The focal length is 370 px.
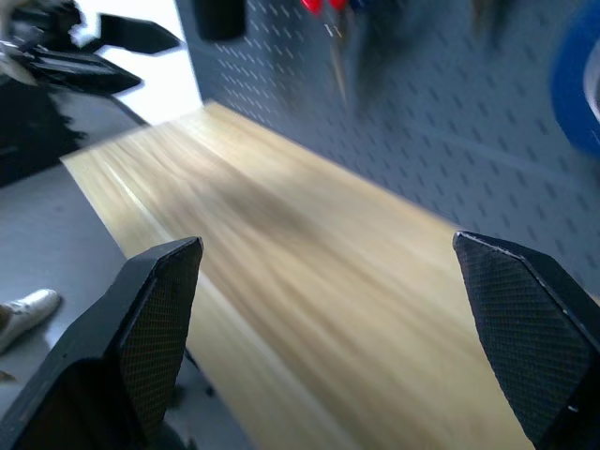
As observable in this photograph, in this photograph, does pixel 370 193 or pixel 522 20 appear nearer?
pixel 522 20

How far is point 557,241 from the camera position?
0.321 metres

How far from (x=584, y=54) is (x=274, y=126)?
1.437 ft

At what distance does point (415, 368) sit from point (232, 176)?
344mm

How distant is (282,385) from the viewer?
11.23 inches

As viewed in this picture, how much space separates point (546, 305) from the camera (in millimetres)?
67

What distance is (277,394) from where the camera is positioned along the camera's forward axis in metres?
0.281

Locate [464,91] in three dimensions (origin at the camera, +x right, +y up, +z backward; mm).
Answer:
(145, 113, -318)

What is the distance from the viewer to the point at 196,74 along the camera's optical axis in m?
0.740

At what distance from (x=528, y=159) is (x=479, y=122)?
0.051m

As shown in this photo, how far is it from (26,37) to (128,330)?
1.118 feet

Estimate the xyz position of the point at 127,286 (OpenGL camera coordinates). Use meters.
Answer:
(-0.032, -0.012, -0.069)

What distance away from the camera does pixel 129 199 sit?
0.503 m

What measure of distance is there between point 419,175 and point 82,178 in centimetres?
49.0

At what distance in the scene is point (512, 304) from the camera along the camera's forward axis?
0.250 ft

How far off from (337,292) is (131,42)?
0.976ft

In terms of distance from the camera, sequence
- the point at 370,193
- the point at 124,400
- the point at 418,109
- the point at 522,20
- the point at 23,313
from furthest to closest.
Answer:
the point at 23,313 → the point at 370,193 → the point at 418,109 → the point at 522,20 → the point at 124,400

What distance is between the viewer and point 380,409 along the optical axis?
0.267 metres

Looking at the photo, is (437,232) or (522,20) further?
(437,232)

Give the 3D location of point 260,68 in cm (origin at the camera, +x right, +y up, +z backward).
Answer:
(-5.4, 22.7, -54.7)

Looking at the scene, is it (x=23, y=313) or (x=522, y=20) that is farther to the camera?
(x=23, y=313)

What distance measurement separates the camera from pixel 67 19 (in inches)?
12.09

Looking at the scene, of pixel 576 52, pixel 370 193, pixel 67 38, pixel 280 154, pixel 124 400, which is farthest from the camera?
pixel 280 154
